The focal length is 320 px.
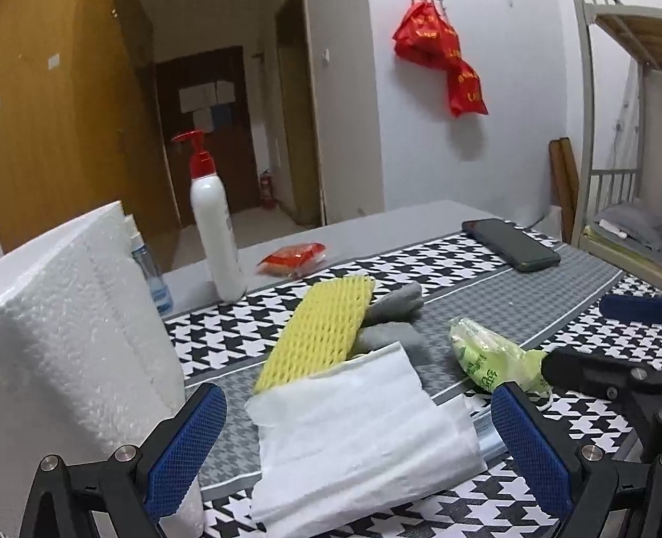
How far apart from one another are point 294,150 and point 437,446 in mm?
2814

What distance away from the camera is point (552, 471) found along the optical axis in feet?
0.184

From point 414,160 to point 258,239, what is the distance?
1.762 metres

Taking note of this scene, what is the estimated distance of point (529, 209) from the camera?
1.817 m

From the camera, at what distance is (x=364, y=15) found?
1.088 metres

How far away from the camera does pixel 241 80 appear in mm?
3156

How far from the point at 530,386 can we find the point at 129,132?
7.981 feet

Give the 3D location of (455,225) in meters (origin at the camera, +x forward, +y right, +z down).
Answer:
(0.502, 0.205, -0.075)

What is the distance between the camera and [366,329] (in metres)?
0.235

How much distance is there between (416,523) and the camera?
0.411 ft

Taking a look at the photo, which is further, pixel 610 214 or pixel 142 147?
pixel 142 147

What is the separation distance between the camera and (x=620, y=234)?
3.184ft

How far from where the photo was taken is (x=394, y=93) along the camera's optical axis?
123.1 cm

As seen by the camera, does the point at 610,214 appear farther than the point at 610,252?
Yes

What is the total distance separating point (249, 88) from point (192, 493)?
154.09 inches

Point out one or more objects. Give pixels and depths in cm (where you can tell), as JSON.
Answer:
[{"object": "pebbled white foam block", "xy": [50, 324]}, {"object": "desk", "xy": [408, 226], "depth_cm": 51.5}]

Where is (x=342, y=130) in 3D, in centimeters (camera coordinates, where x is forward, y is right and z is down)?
(162.8, 5.4, -75.6)
